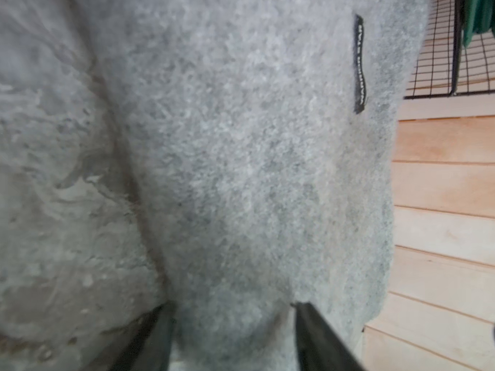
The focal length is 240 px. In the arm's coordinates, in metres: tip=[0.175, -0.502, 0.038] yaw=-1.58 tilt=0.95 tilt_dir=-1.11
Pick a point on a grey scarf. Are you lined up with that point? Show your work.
Grey scarf: pixel (250, 141)
Going straight down, the gripper lands at: (234, 311)
Offset right in the image ≈ -0.006 m (measured parallel to the ground, though from here the point appears right of the landing spot)
Offset up in the image ≈ 0.061 m
Image right, in the arm's axes = (cos(yaw), sin(yaw)) = (cos(-1.58), sin(-1.58)) = (-0.009, -1.000)
Image up, in the arm's axes = (-sin(yaw), cos(yaw)) = (1.000, -0.009)
Move = offset right × image right + offset up × image up = -0.006 × (-0.009, -1.000) + 0.061 × (1.000, -0.009) = (0.061, 0.005) m
New position = tip + move = (0.175, -0.502) + (0.061, 0.005) = (0.236, -0.497) m
Distance to move = √(0.061² + 0.005²) = 0.061 m
Lined up (within 0.02 m)? 0.061 ≥ 0.02, so no
